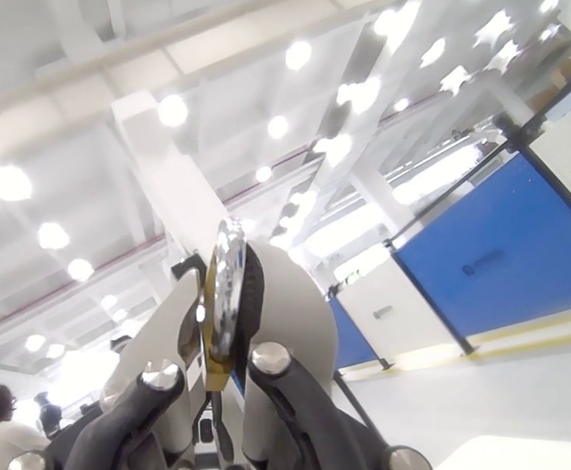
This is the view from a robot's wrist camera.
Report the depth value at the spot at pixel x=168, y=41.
316.6 cm.
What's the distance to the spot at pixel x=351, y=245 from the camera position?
672.2 cm.
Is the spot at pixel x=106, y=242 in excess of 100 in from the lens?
Yep.
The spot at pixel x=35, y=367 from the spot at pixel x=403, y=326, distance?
632.1 cm.
